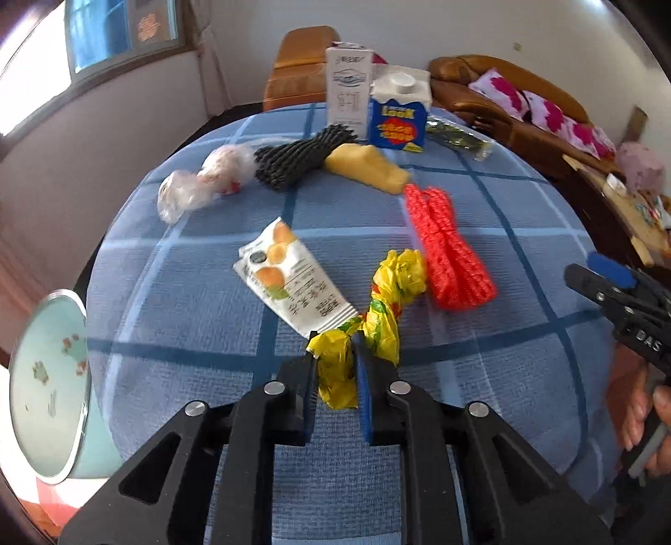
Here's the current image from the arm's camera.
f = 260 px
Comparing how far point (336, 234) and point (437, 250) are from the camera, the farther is point (336, 234).
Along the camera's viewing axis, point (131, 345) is 131 mm out.
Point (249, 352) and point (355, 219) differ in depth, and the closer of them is point (249, 352).
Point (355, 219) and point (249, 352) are 137 mm apart.
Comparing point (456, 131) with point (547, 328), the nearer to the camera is point (547, 328).
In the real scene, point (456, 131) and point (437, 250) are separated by 277 mm, point to point.
